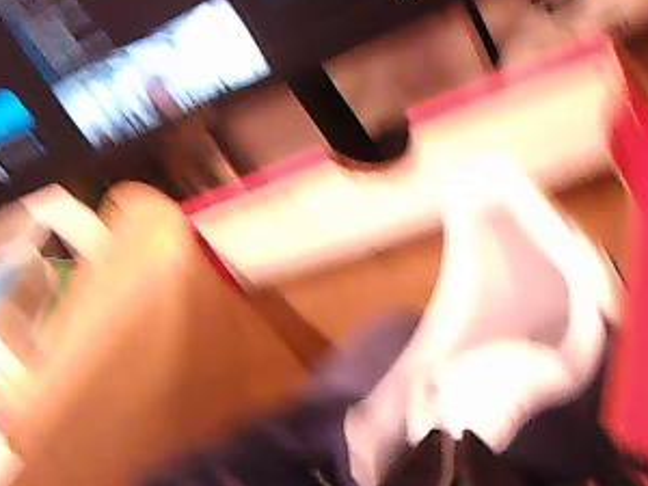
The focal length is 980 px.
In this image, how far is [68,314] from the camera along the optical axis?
432 mm

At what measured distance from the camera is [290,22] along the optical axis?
1.658 ft

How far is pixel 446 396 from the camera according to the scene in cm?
27.7

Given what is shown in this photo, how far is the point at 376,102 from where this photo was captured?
26.85 inches

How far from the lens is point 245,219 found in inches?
16.93

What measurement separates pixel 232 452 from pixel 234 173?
18.42 inches

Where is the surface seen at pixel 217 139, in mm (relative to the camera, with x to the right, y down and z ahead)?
(-79, -78, 752)

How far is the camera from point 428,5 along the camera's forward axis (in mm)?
467

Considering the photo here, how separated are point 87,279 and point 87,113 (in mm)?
181

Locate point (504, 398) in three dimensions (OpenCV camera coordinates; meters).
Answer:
(0.048, 0.042, 0.259)

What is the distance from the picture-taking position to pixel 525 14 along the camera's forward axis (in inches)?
23.77

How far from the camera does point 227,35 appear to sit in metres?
0.53

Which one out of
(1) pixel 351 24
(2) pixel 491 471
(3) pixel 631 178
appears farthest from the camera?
(1) pixel 351 24

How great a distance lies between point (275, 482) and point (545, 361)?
0.09 m

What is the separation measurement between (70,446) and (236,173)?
407mm

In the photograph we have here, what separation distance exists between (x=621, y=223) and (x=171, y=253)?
0.621 ft

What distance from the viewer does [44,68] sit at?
0.59 meters

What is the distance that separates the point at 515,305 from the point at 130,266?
0.18 m

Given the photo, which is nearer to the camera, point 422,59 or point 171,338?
point 171,338

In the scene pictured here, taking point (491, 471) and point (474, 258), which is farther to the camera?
point (474, 258)

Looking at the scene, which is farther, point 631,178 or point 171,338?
point 171,338

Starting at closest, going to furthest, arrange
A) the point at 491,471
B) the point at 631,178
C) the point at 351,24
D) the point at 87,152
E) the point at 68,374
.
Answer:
1. the point at 491,471
2. the point at 631,178
3. the point at 68,374
4. the point at 351,24
5. the point at 87,152

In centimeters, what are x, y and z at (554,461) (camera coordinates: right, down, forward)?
(5.5, 5.2, 22.9)
